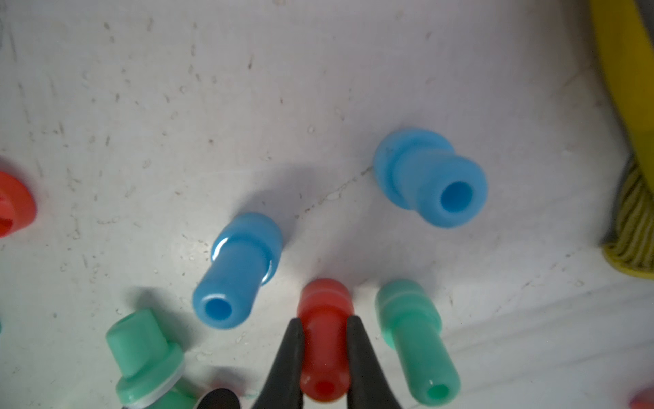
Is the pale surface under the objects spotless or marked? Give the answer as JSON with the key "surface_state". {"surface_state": "marked"}
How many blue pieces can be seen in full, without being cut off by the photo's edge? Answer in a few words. Two blue pieces
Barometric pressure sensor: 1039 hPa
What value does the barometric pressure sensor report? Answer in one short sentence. The barometric pressure sensor reports 1039 hPa.
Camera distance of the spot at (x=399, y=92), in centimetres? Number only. 8.2
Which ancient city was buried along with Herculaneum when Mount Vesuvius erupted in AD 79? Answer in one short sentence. Pompeii was buried along with Herculaneum.
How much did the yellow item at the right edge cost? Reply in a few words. Can't tell from the photo
